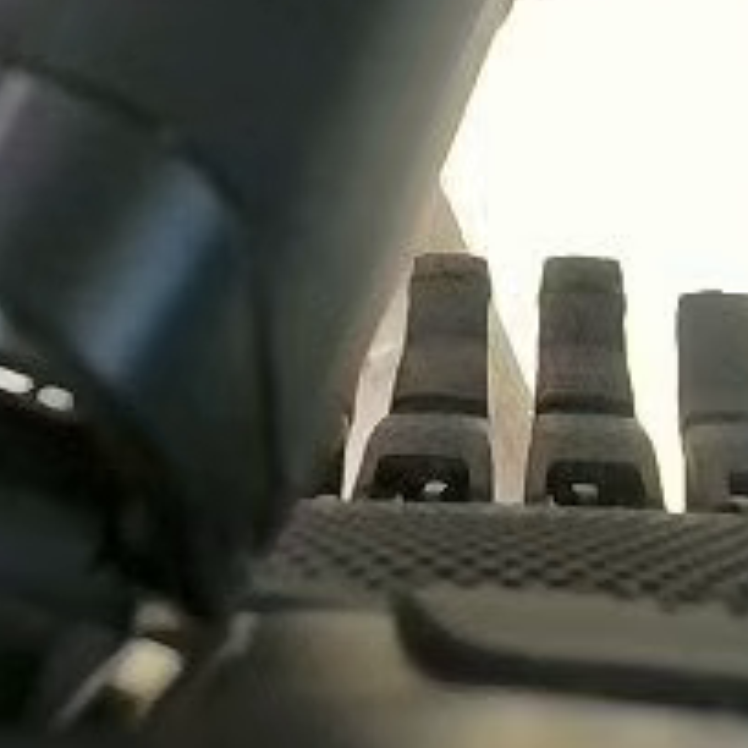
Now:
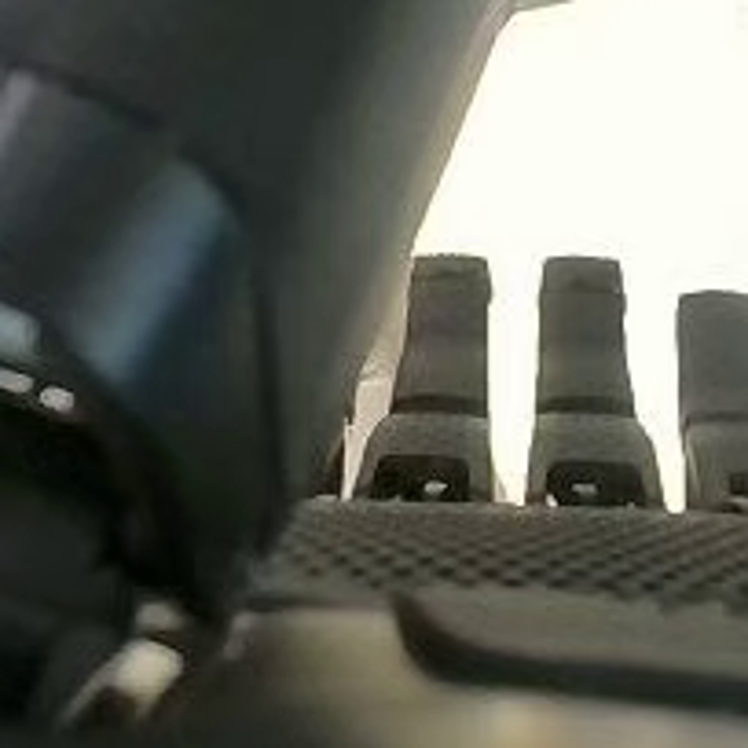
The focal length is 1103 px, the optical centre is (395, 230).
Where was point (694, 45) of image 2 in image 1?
[728, 13]
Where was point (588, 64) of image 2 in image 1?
[620, 34]
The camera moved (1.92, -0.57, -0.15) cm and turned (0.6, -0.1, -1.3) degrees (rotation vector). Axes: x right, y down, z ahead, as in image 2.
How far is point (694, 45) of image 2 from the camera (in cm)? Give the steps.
Same point in image 1: (728, 13)
Lens distortion: small
With the camera's turn undone = (728, 13) rotated by (-0.6, 0.1, 1.3) degrees = (734, 32)
Disparity in x = 734 - 694 = 40 px
Pixels from centre = 734 - 395 = 339 px
Depth = (focal length * move right - pixels from centre * move ahead) / disparity = (1103 * 1.92 - 339 * (-0.15)) / 40 = (2117.76 - (-50.85)) / 40 = 2168.61 / 40 = 54.2 cm
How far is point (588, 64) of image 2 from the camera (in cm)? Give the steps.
Same point in image 1: (620, 34)
Lens distortion: small
With the camera's turn undone = (620, 34) rotated by (-0.6, 0.1, 1.3) degrees = (626, 51)
Disparity in x = 626 - 588 = 38 px
Pixels from centre = 626 - 395 = 231 px
Depth = (focal length * move right - pixels from centre * move ahead) / disparity = (1103 * 1.92 - 231 * (-0.15)) / 38 = (2117.76 - (-34.65)) / 38 = 2152.41 / 38 = 56.6 cm
